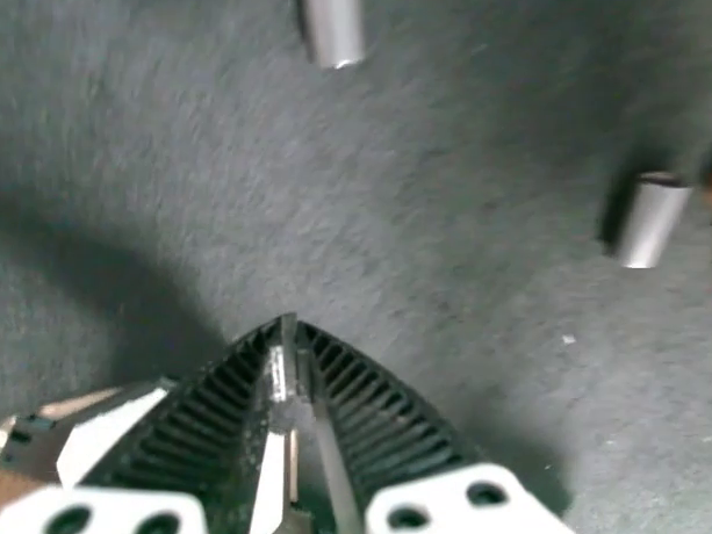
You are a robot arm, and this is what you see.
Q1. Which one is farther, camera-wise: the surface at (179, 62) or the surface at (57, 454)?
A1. the surface at (57, 454)

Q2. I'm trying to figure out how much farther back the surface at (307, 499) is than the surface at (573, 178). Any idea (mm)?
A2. 85 millimetres

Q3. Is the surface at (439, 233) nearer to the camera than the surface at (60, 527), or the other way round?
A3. the surface at (60, 527)

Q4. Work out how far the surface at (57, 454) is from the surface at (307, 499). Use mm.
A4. 119 millimetres

